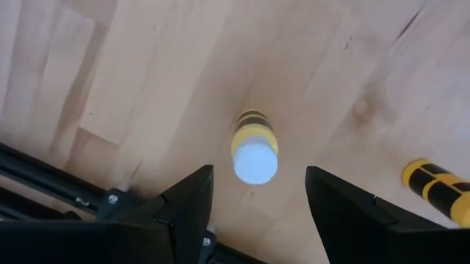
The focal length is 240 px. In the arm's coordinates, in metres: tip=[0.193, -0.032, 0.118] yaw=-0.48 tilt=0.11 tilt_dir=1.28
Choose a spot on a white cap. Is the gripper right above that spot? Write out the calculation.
White cap: pixel (255, 149)
Where the gripper would land: (255, 152)
Gap right in the image ≈ 0.000 m
Gap up in the image ≈ 0.000 m
Image right, in the arm's axes = (cos(yaw), sin(yaw)) = (cos(-0.48), sin(-0.48)) = (0.887, -0.462)
Image up, in the arm's axes = (-sin(yaw), cos(yaw)) = (0.462, 0.887)
Move = gap right * image right + gap up * image up = 0.000 * (0.887, -0.462) + 0.000 * (0.462, 0.887) = (0.000, 0.000) m
New position = tip + move = (0.193, -0.032) + (0.000, 0.000) = (0.193, -0.032) m
Length of the move = sqrt(0.000^2 + 0.000^2) = 0.000 m
Lined up (within 0.02 m)? 0.000 < 0.02, so yes
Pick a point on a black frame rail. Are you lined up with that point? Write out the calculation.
Black frame rail: pixel (44, 182)
Where the gripper would land: (255, 152)
Gap right in the image ≈ -0.219 m
Gap up in the image ≈ -0.064 m
Image right, in the arm's axes = (cos(yaw), sin(yaw)) = (cos(-0.48), sin(-0.48)) = (0.887, -0.462)
Image up, in the arm's axes = (-sin(yaw), cos(yaw)) = (0.462, 0.887)
Move = gap right * image right + gap up * image up = -0.219 * (0.887, -0.462) + (-0.064) * (0.462, 0.887) = (-0.224, 0.044) m
New position = tip + move = (0.193, -0.032) + (-0.224, 0.044) = (-0.031, 0.012) m
Length of the move = sqrt((-0.224)^2 + 0.044^2) = 0.228 m
Lined up (within 0.02 m)? 0.228 >= 0.02, so no
